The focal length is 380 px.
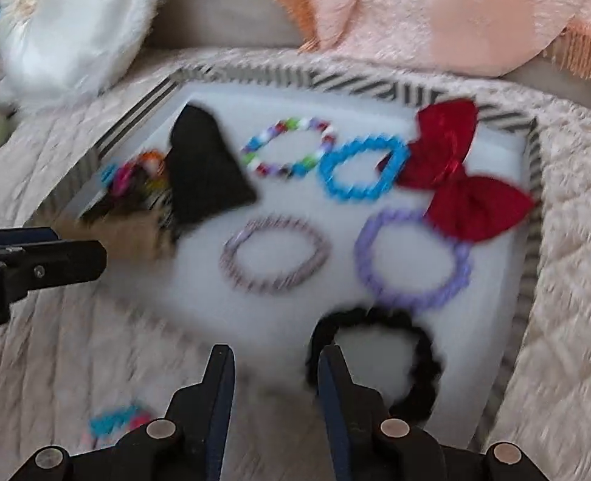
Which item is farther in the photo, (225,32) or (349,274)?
(225,32)

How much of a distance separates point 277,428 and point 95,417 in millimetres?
107

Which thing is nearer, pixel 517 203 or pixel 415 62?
pixel 517 203

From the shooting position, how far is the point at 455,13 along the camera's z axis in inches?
11.06

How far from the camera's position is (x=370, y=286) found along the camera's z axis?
0.20m

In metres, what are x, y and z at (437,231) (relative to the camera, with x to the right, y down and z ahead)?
(0.082, -0.006, 0.207)

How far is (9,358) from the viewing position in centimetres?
20.7

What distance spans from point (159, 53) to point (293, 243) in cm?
46.3

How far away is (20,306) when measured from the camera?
0.24 metres

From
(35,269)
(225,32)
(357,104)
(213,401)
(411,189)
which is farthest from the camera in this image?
(225,32)

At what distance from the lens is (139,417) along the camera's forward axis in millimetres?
173

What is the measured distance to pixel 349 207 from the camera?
0.24 meters

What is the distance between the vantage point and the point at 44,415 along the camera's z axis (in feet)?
0.58

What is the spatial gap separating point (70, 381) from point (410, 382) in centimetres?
19.8

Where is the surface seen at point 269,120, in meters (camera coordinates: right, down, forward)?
(-0.021, -0.102, 0.308)

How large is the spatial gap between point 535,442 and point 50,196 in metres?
0.36

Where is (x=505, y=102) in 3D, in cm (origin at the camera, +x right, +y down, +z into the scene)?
(19.7, -13.0, 29.5)

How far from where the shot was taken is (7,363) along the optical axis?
0.671ft

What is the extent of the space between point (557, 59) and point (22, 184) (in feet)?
1.88

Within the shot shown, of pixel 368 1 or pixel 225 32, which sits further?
pixel 225 32

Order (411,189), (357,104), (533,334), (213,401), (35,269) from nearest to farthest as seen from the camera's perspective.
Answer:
1. (213,401)
2. (35,269)
3. (533,334)
4. (411,189)
5. (357,104)

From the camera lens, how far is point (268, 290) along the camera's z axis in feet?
0.68

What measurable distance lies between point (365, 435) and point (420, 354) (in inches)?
3.96
